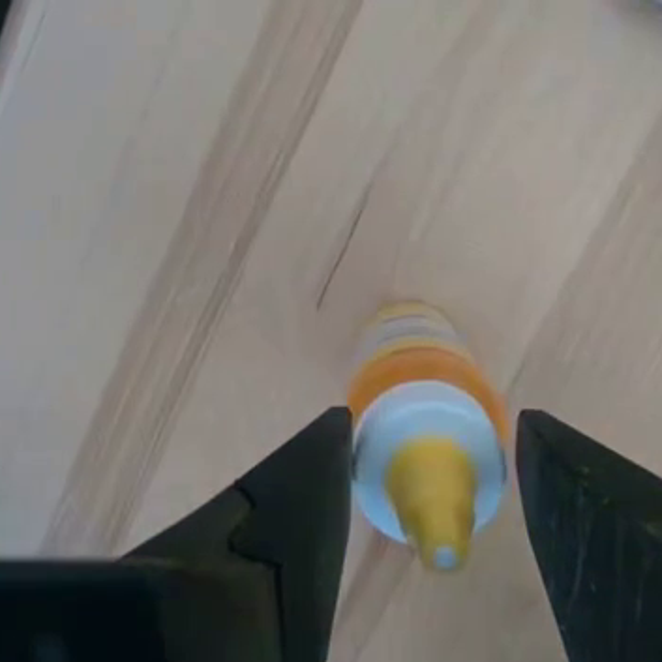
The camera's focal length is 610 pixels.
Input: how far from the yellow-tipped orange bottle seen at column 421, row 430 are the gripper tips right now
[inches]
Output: 0.3 in
